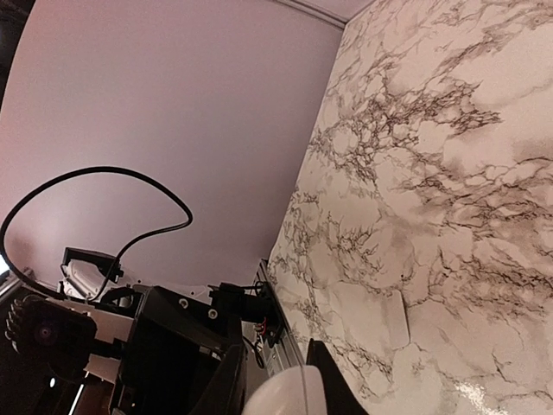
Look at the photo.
Q: Tell me how far into the scene the point at (441, 317) sits, measured from the camera. Reply in plain English.
A: I'd estimate 22.1 cm.
Q: Tell me how far into the scene the point at (453, 212) sits, measured from the camera. Reply in plain English.
A: I'd estimate 24.4 cm.
Q: Tell me how far into the scene the point at (417, 271) sits, measured from the camera. Reply in plain English.
A: I'd estimate 27.0 cm.
Q: Tell me how far into the scene the point at (282, 352) sits, measured from the camera. Reply in plain English.
A: I'd estimate 51.8 cm.
Q: Tell me how far into the scene the point at (111, 167) sits, measured from the camera. Reply in plain English.
A: I'd estimate 71.7 cm.
Q: Tell me how far into the scene the point at (370, 16) sits, measured from the camera. Reply in plain English.
A: I'd estimate 54.0 cm.
